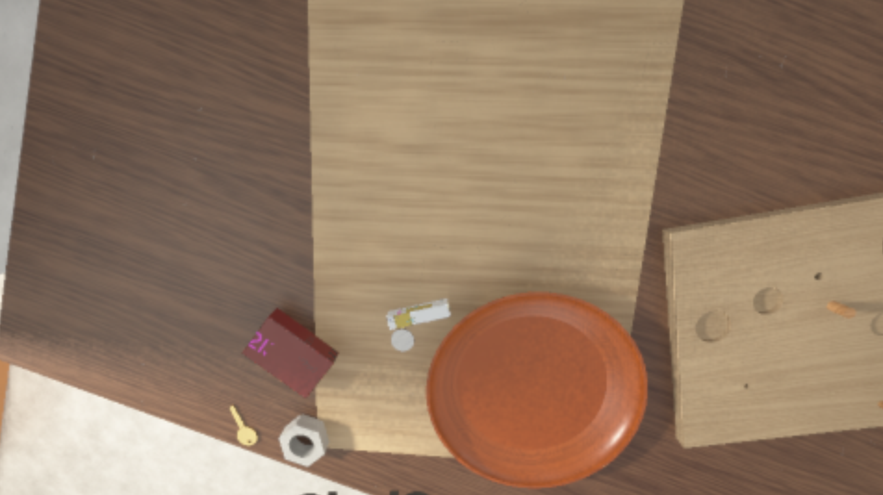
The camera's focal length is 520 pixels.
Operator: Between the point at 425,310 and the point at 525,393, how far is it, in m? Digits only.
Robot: 0.122
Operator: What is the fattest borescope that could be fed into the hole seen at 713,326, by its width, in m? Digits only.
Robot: 0.027
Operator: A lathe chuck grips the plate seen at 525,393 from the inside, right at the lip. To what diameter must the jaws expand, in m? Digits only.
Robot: 0.179
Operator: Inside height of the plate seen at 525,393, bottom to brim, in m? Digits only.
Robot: 0.019
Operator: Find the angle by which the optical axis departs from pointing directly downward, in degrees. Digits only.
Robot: 12
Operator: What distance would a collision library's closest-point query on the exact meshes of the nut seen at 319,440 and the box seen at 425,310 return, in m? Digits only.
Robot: 0.121
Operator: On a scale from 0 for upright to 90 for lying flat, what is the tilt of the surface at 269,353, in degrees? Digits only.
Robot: 90
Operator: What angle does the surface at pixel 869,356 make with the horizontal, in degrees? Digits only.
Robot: 0
